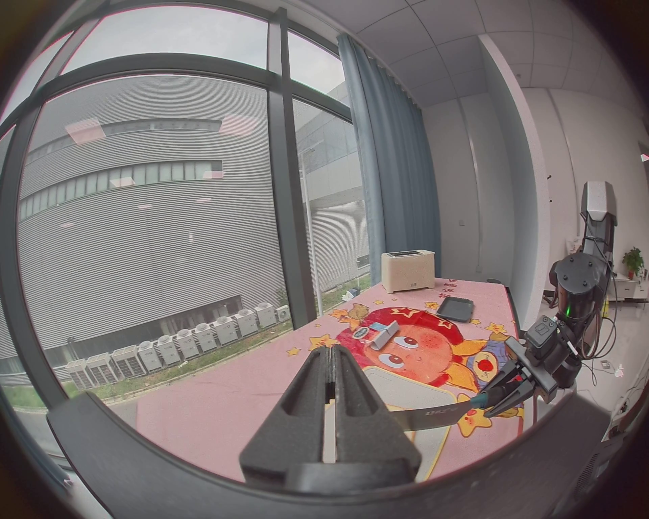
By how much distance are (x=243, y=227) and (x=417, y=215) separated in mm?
1706

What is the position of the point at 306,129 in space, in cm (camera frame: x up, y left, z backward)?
(81.9, 12.5, -96.3)

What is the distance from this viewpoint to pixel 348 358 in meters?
0.08

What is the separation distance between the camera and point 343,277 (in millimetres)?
1258

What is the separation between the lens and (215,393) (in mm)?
280

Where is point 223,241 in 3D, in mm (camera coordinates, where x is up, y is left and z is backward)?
(78, 481, -747)

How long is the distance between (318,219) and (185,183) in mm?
741

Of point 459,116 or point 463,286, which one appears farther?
point 459,116

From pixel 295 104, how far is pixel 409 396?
1426mm

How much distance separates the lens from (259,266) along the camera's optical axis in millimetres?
877

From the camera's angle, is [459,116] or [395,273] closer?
[395,273]

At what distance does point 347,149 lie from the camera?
1217 millimetres

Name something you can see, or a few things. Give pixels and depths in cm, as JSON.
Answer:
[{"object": "small dark tray", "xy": [454, 308], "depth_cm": 51.5}, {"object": "cream toaster", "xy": [408, 269], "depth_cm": 71.1}]

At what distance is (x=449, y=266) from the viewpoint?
8.513 feet

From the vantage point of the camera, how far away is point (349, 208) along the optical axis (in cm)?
125.6

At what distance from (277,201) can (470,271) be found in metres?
3.02

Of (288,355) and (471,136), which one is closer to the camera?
(288,355)

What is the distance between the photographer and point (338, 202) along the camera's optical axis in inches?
46.59
